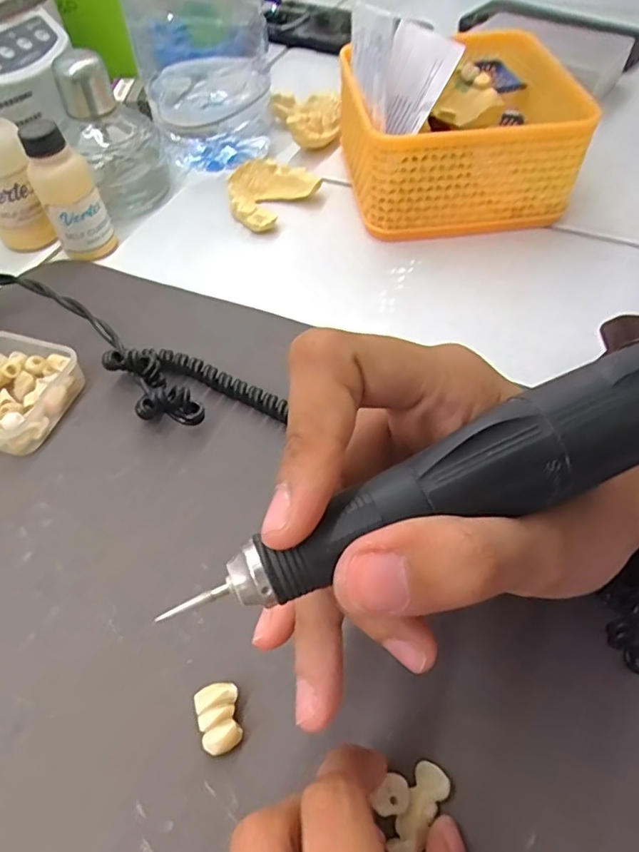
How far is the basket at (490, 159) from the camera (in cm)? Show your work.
Edge pixels: (340, 121), (599, 121)
Real size ≈ 16.8 cm
Size in the image = 599 - 340 = 259 px
Focal length ≈ 560 px
Depth = focal length × real size / size in the image = 560 × 16.8 / 259 = 36.3 cm
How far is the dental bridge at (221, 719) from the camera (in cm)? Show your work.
Edge pixels: (214, 683), (223, 755)
Real size ≈ 2.4 cm
Size in the image = √((223 - 214)² + (755 - 683)²) = 73 px
Depth = focal length × real size / size in the image = 560 × 2.4 / 73 = 18.4 cm
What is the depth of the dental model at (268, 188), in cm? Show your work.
Edge pixels: (241, 224), (303, 167)
Real size ≈ 5.4 cm
Size in the image = √((303 - 241)² + (224 - 167)²) = 84 px
Depth = focal length × real size / size in the image = 560 × 5.4 / 84 = 36.0 cm
